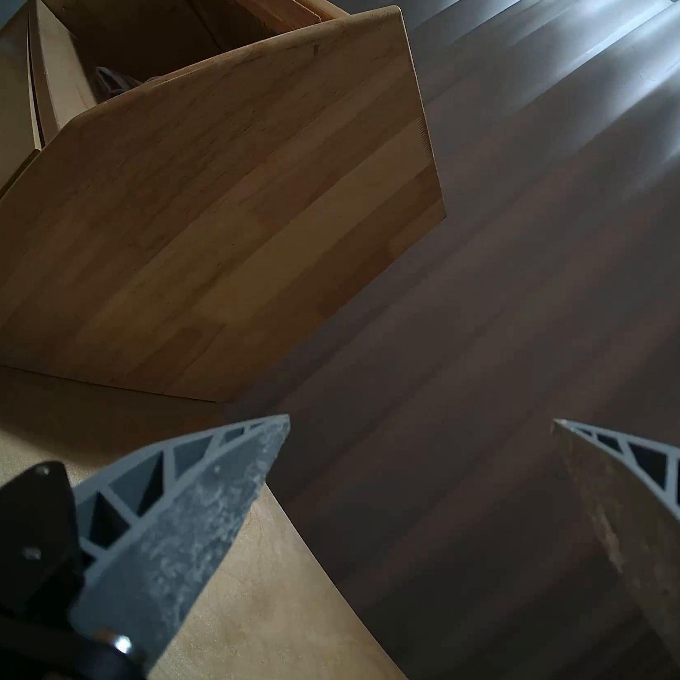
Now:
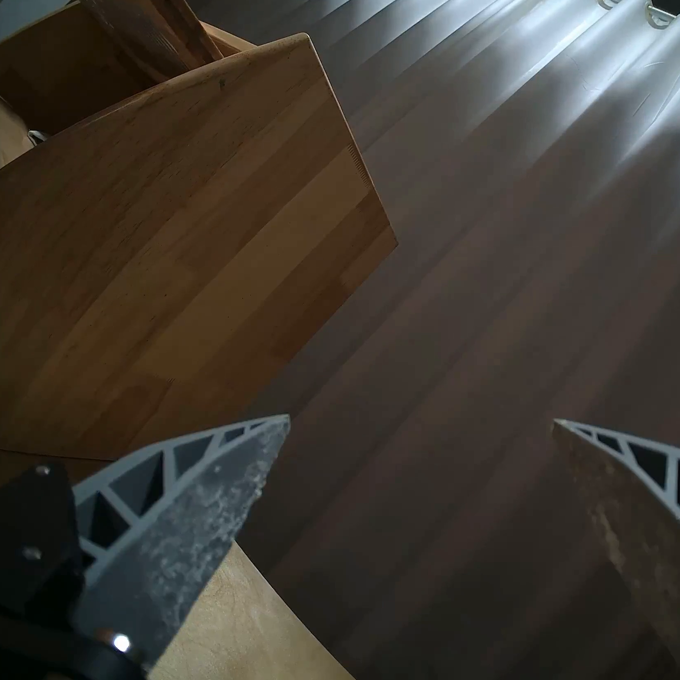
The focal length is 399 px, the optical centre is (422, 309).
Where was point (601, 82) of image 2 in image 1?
[658, 74]
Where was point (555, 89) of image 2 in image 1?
[611, 75]
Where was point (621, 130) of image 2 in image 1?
[672, 126]
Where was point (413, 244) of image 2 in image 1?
[450, 215]
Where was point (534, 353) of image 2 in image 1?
[555, 338]
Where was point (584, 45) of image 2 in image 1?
[645, 34]
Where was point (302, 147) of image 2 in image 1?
[377, 116]
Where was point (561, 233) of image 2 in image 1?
[599, 223]
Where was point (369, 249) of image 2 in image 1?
[419, 219]
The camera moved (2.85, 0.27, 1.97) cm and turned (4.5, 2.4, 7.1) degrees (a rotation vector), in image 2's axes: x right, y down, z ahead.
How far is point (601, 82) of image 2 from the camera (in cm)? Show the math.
In image 1: (658, 74)
Lens distortion: too large to triangulate
Depth ≈ 130.5 cm
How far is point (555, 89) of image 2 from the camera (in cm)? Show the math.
In image 1: (611, 75)
Lens distortion: too large to triangulate
Depth ≈ 132.2 cm
